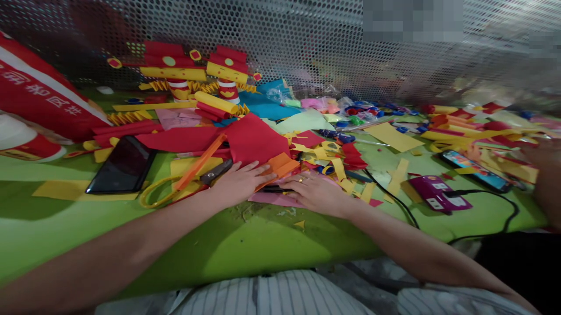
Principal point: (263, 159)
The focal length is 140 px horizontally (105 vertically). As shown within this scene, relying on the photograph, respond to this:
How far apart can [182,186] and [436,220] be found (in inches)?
20.18

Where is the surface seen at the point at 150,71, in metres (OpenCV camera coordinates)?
(-0.281, -0.292, 0.342)

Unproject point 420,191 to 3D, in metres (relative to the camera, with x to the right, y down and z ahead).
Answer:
(0.366, 0.098, 0.322)

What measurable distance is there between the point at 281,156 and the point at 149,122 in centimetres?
35.0

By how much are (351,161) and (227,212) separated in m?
0.301

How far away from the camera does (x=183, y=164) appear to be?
0.965ft

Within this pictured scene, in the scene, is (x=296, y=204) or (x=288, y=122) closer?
(x=296, y=204)

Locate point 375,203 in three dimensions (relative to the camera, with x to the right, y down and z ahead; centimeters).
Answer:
(24.0, 12.2, 29.5)

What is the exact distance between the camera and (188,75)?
0.361 m

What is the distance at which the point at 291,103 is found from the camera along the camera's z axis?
44.3 centimetres

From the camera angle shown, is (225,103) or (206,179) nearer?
(206,179)

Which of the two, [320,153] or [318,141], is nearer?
[320,153]

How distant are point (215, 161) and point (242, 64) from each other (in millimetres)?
363

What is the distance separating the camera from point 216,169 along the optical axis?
0.290 meters

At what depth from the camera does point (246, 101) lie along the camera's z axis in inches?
18.31

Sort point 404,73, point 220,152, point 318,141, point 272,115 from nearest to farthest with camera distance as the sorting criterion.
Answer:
point 220,152, point 318,141, point 272,115, point 404,73

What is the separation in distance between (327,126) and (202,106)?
37.6cm

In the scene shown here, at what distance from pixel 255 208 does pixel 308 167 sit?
17.0cm

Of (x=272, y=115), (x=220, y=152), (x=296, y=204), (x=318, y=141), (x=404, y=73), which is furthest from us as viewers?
(x=404, y=73)

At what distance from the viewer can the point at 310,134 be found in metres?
0.395

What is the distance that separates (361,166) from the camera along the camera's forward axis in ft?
1.032

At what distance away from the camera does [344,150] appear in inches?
14.64

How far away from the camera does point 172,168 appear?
11.20 inches
